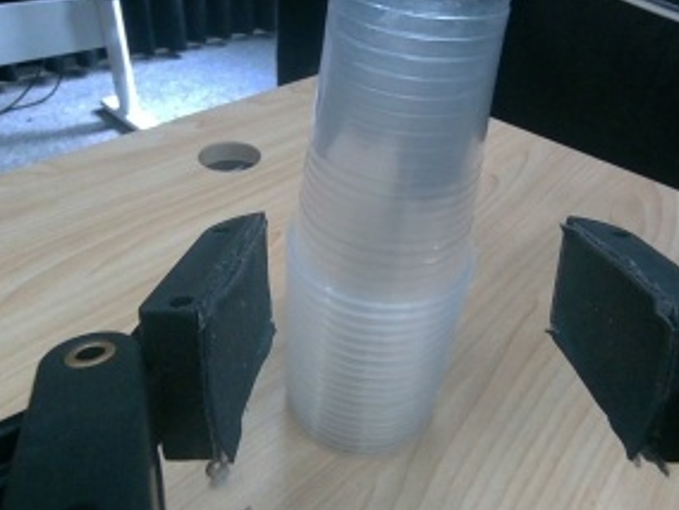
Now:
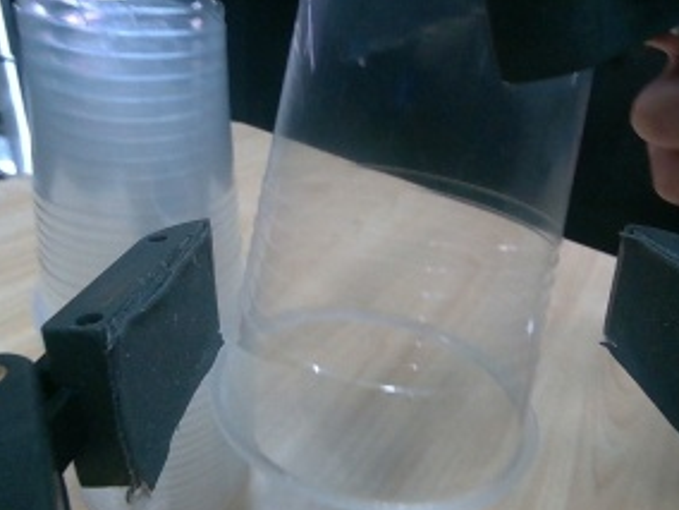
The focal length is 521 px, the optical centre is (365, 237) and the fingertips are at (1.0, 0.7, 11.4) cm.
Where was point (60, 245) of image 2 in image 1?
[326, 198]
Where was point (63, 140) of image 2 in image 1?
[350, 109]
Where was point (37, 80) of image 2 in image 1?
[338, 52]
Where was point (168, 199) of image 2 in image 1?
[426, 172]
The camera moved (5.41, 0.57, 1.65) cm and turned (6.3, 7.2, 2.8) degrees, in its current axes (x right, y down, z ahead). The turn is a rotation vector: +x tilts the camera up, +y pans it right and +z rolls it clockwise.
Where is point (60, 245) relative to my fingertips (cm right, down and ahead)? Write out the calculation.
Same point in image 1: (326, 198)
Lens distortion: small
Without the rotation = (326, 198) rotated by (-6.3, -7.2, -2.8) degrees = (259, 259)
Disparity in x = 259 - 60 = 199 px
Pixels from centre = 259 - 365 = -106 px
Depth = (focal length * move right - pixels from centre * move ahead) / disparity = (521 * 5.41 - (-106) * 1.65) / 199 = (2818.61 - (-174.9)) / 199 = 2993.51 / 199 = 15.0 cm
Right of the camera = (x - centre x) * depth / focal length = (60 - 365) * 15.0 / 521 = -8.8 cm
Down from the camera = (y - centre y) * depth / focal length = (245 - 237) * 15.0 / 521 = 0.2 cm
Offset = (right, down, depth) - fingertips = (-8.8, 0.2, 15.0) - (1.0, 0.7, 11.4) = (-9.8, -0.5, 3.6) cm
Would the fingertips close on that exact spot? no
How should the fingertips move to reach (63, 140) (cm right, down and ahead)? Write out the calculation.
Same point in image 1: (350, 109)
Lens distortion: small
Without the rotation = (350, 109) rotated by (-6.3, -7.2, -2.8) degrees = (280, 170)
Disparity in x = 280 - 63 = 217 px
Pixels from centre = 280 - 365 = -85 px
Depth = (focal length * move right - pixels from centre * move ahead) / disparity = (521 * 5.41 - (-85) * 1.65) / 217 = (2818.61 - (-140.25)) / 217 = 2958.86 / 217 = 13.6 cm
Right of the camera = (x - centre x) * depth / focal length = (63 - 365) * 13.6 / 521 = -7.9 cm
Down from the camera = (y - centre y) * depth / focal length = (140 - 237) * 13.6 / 521 = -2.5 cm
Offset = (right, down, depth) - fingertips = (-7.9, -2.5, 13.6) - (1.0, 0.7, 11.4) = (-8.9, -3.2, 2.2) cm
Would the fingertips close on that exact spot? no
